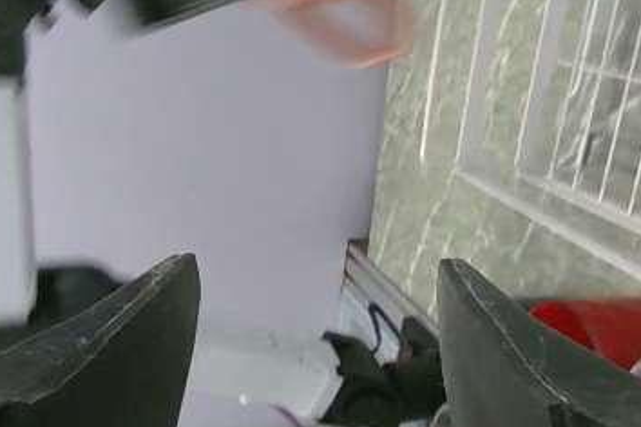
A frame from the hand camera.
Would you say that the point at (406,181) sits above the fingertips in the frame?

yes

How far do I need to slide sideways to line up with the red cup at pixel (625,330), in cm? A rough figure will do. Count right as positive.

18

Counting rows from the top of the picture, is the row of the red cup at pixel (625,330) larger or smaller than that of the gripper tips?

larger

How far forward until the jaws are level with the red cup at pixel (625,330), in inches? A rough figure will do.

5

